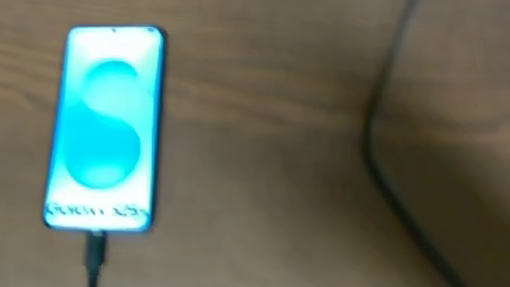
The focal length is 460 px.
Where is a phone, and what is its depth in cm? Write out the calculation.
Pixel: (100, 182)
Opposite edges: (56, 123), (158, 131)
Size in the image = √((158 − 56)² + (131 − 123)²) = 102 px
Actual size ≈ 7.4 cm
Distance from the camera = focal length × actual size ÷ size in the image = 460 × 7.4 ÷ 102 = 33.4 cm
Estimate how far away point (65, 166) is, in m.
0.32
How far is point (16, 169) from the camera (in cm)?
32.5
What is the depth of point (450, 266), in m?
0.30
